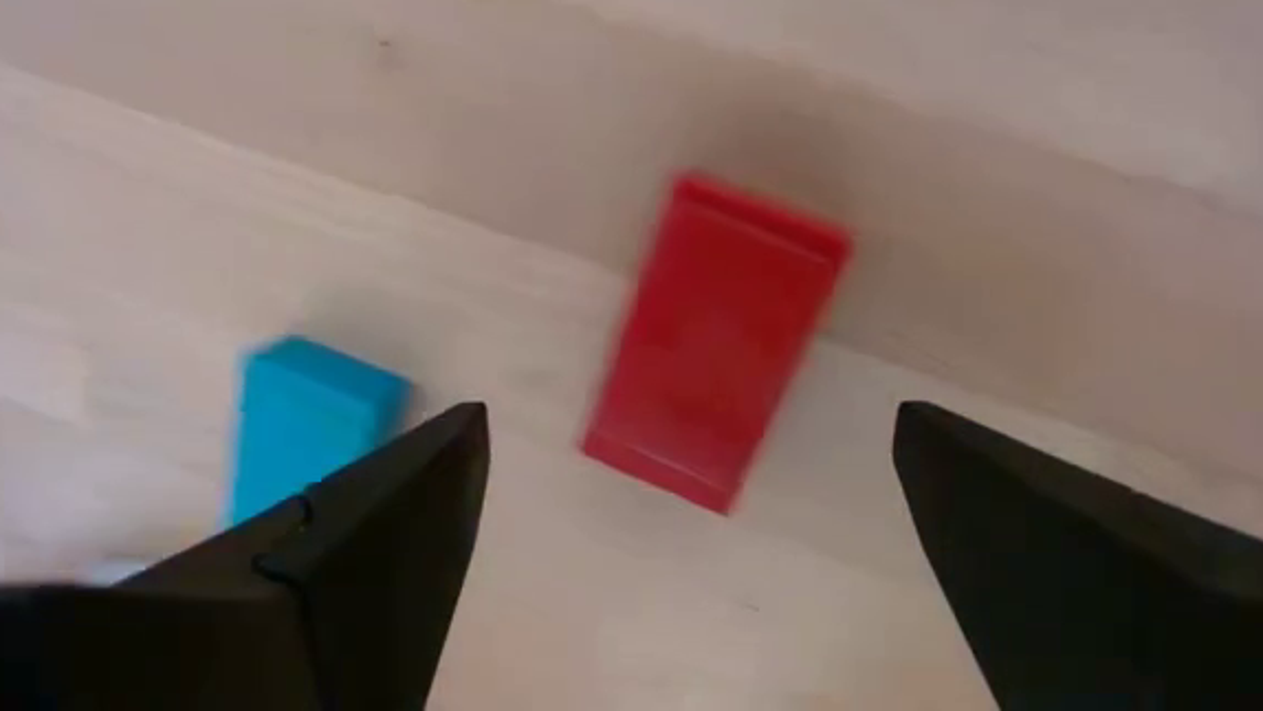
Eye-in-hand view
> Putting the red block at pixel (749, 258) into the spot the blue block at pixel (322, 403) currently occupies means moving it which way in the image, right or left?
Left
> Which direction, right or left, is a sideways-moving arm going if it passes over the blue block at pixel (322, 403) before the red block at pixel (749, 258)?
Right
> If you swept your eyes down from the top edge of the picture, which of the red block at pixel (749, 258) or the blue block at pixel (322, 403) would you come to first?
The red block
